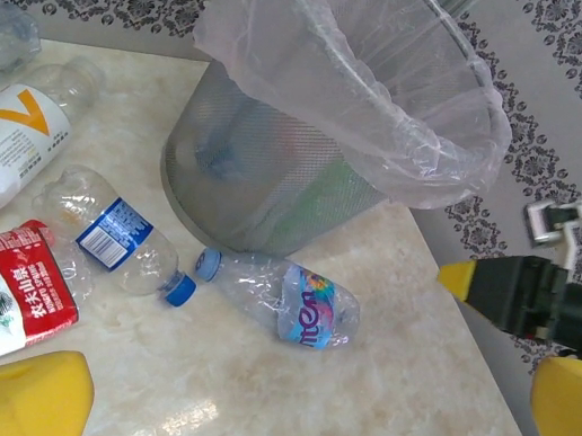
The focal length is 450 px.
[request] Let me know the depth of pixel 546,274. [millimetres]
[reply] 336 millimetres
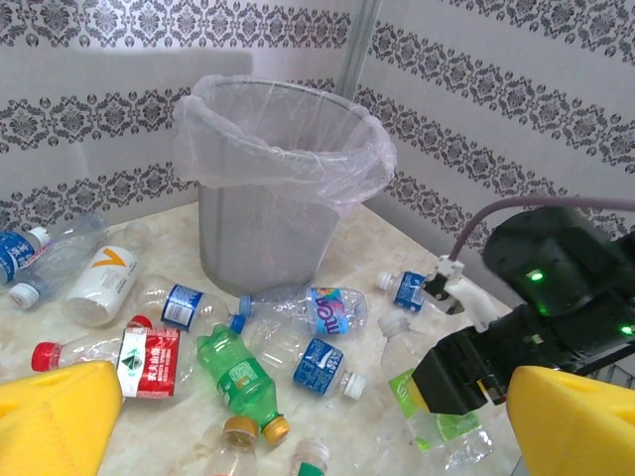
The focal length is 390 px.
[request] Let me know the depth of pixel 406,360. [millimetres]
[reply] 444 millimetres
